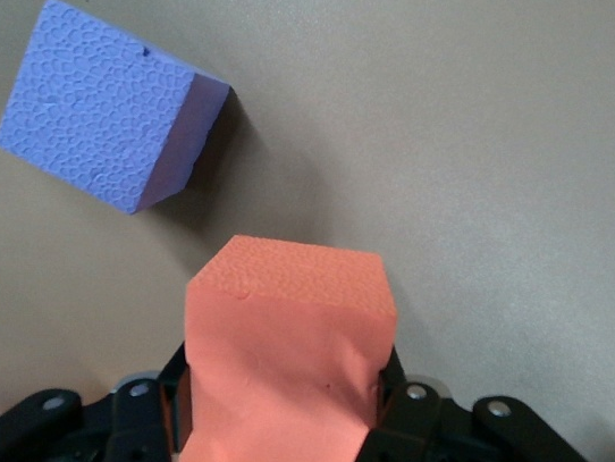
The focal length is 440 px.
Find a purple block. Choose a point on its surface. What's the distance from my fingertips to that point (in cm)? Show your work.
Where the fingertips would meet: pixel (290, 364), depth ≈ 16.4 cm
Purple block: pixel (92, 108), depth ≈ 16.0 cm
Forward = object depth - fingertip depth = 16.0 - 16.4 = -0.4 cm
Right of the fingertips ≈ -7.2 cm
Down from the fingertips ≈ -9.5 cm
Straight-line distance = √(forward² + right² + down²) = √((-0.4)² + (-7.2)² + (-9.5)²) = 11.9 cm
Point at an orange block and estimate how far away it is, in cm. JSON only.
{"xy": [288, 341], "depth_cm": 12.3}
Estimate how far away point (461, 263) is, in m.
0.22
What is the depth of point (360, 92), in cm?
21.2
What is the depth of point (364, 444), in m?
0.09
